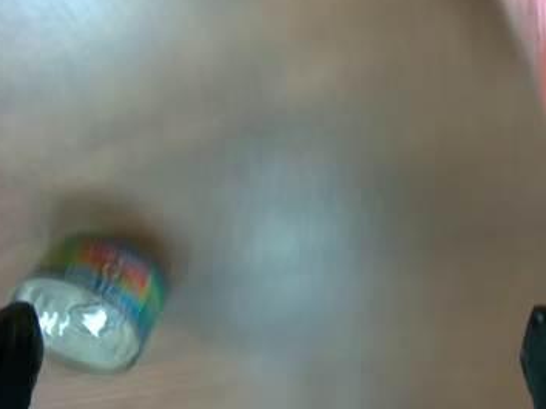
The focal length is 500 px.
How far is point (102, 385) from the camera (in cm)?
34.7
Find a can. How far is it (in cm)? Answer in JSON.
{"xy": [93, 290], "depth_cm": 24.5}
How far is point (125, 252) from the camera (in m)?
0.265
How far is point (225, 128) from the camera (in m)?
0.215
